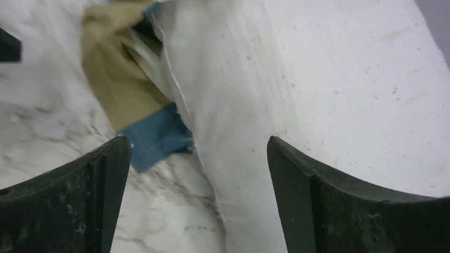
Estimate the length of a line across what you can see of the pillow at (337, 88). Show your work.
Real size ≈ 25.7 cm
Opposite edges: (194, 138), (442, 53)
Size in pixels = √((442 - 194)² + (138 - 53)²) = 262 px
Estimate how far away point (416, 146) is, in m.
0.220
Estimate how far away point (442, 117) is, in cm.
23.7
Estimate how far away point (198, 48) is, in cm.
21.4
